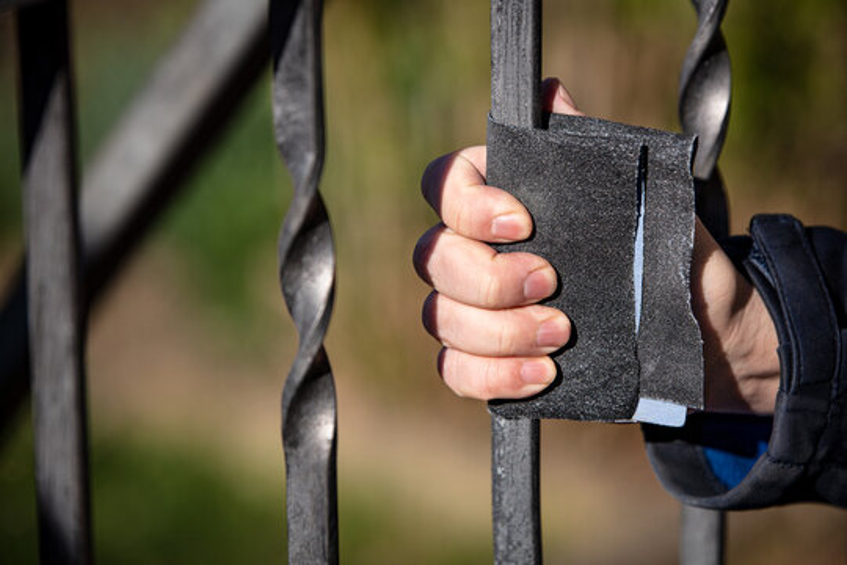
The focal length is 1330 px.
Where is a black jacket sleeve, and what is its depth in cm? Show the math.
Pixel: (800, 397)
Opposite edges: (741, 507), (822, 228)
Size in the image = √((822 − 741)² + (507 − 228)²) = 291 px
Real size ≈ 10.5 cm
Distance from the camera = focal length × real size / size in the image = 1330 × 10.5 / 291 = 48.0 cm
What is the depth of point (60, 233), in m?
0.46
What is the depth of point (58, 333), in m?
0.47
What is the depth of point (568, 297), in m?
0.42
